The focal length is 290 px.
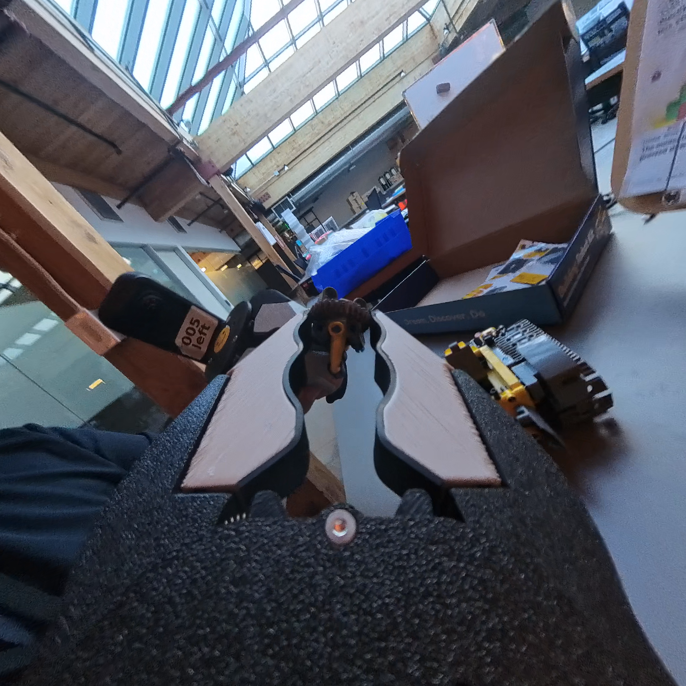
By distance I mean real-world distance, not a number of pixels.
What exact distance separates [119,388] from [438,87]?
3.674 metres

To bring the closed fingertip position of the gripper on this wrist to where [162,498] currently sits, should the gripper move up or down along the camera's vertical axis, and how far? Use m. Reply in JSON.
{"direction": "down", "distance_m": 0.046}

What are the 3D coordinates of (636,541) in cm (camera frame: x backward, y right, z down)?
(-16.4, 16.7, 11.4)

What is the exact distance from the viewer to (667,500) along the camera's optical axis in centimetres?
17.0

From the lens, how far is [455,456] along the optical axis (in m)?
0.068

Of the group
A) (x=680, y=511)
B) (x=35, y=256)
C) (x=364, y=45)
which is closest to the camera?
(x=680, y=511)

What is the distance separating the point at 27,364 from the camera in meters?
1.900

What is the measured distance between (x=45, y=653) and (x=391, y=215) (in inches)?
33.25

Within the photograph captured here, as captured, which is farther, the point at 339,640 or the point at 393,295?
the point at 393,295

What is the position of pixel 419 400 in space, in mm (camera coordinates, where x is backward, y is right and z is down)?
(-84, 22, 17)

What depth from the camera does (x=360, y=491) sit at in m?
0.317

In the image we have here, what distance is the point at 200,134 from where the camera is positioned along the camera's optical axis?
14.904 feet

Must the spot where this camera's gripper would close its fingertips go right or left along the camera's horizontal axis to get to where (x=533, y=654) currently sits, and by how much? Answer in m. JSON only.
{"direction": "right", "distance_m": 0.026}

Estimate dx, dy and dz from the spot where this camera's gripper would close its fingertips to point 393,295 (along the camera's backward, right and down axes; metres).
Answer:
(-0.449, 0.105, -0.085)

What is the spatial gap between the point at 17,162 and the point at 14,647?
43.41 inches

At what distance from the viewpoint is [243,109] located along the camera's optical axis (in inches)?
173.68

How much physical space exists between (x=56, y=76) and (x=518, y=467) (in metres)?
4.370

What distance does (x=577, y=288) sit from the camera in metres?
0.340

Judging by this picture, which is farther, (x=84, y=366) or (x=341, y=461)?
(x=84, y=366)

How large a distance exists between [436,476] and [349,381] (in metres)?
0.484

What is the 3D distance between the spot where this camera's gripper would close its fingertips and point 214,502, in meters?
0.108

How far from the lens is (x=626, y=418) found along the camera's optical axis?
216 mm

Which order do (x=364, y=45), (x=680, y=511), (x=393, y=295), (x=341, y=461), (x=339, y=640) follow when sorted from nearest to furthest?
(x=339, y=640) → (x=680, y=511) → (x=341, y=461) → (x=393, y=295) → (x=364, y=45)

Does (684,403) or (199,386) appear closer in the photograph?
(684,403)

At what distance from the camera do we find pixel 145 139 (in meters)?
3.891

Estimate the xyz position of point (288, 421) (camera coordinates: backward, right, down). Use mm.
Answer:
(-77, -15, 21)

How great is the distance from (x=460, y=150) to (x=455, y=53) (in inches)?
110.94
